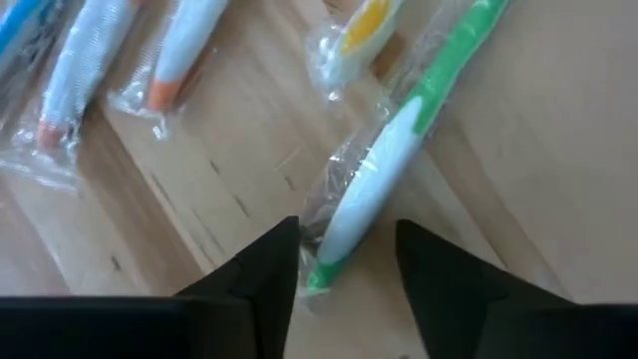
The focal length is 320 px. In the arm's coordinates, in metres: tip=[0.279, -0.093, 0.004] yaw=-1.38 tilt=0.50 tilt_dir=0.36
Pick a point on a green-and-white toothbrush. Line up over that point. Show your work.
Green-and-white toothbrush: at (389, 169)
Going straight down, the gripper lands at: (351, 238)
Offset right in the picture ≈ 0.012 m
Offset up in the picture ≈ 0.022 m
Picture right, in the arm's axes = (cos(yaw), sin(yaw)) = (cos(-1.38), sin(-1.38)) = (0.190, -0.982)
Picture up, in the arm's axes = (-sin(yaw), cos(yaw)) = (0.982, 0.190)
Move = offset right × picture right + offset up × picture up = 0.012 × (0.190, -0.982) + 0.022 × (0.982, 0.190) = (0.024, -0.008) m
Target = tip + move = (0.279, -0.093) + (0.024, -0.008) = (0.303, -0.101) m
Length of the move = √(0.024² + (-0.008)²) = 0.025 m
Lined up to begin with (within 0.02 m)? 0.025 ≥ 0.02, so no
